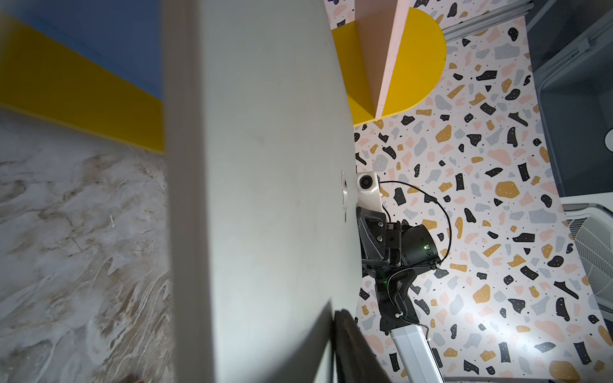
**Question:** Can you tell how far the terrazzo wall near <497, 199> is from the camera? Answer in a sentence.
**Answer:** The terrazzo wall near <497, 199> sits 68.1 cm from the camera.

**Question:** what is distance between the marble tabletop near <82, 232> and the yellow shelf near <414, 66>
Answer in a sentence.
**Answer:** A straight line from the marble tabletop near <82, 232> to the yellow shelf near <414, 66> would be 57.5 cm long.

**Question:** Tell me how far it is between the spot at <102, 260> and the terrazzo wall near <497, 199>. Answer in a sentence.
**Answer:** A straight line from the spot at <102, 260> to the terrazzo wall near <497, 199> would be 96.9 cm long.

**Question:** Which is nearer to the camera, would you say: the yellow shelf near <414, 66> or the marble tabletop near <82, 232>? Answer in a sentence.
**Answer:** Measured from the camera, the closer of the yellow shelf near <414, 66> and the marble tabletop near <82, 232> is the marble tabletop.

